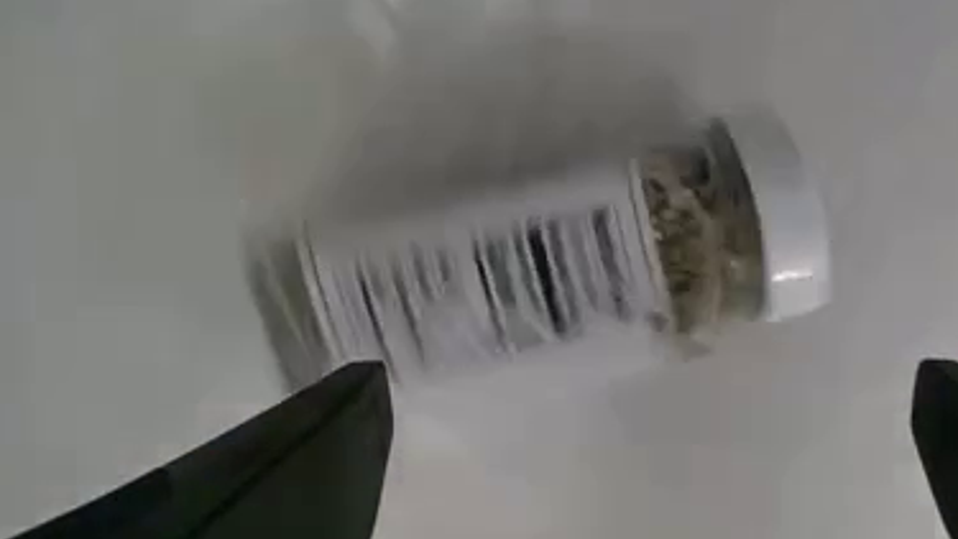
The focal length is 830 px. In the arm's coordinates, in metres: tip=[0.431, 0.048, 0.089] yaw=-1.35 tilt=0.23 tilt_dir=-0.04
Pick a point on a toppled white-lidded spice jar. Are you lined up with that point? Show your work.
Toppled white-lidded spice jar: pixel (545, 269)
Spot straight below the gripper: (625, 318)
Error right in the picture ≈ -0.015 m
Error up in the picture ≈ 0.010 m
Picture right, in the arm's axes = (cos(yaw), sin(yaw)) = (cos(-1.35), sin(-1.35)) = (0.219, -0.976)
Picture up, in the arm's axes = (-sin(yaw), cos(yaw)) = (0.976, 0.219)
Move = error right * picture right + error up * picture up = -0.015 * (0.219, -0.976) + 0.010 * (0.976, 0.219) = (0.006, 0.017) m
Goal = tip + move = (0.431, 0.048) + (0.006, 0.017) = (0.437, 0.065) m
Distance to move = sqrt(0.006^2 + 0.017^2) = 0.018 m
Lined up (within 0.02 m)? 0.018 < 0.02, so yes
